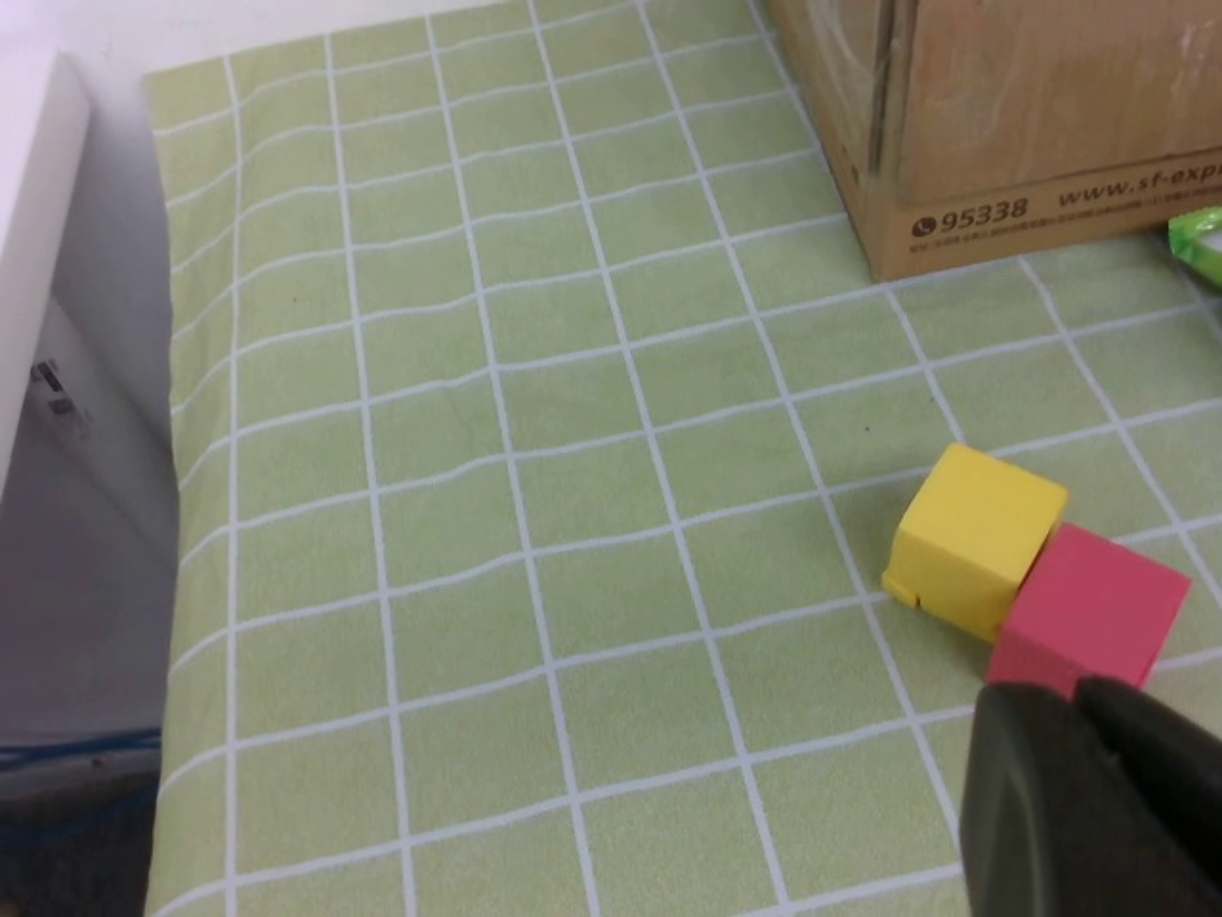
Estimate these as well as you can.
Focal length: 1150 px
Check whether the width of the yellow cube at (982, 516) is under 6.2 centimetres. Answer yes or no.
yes
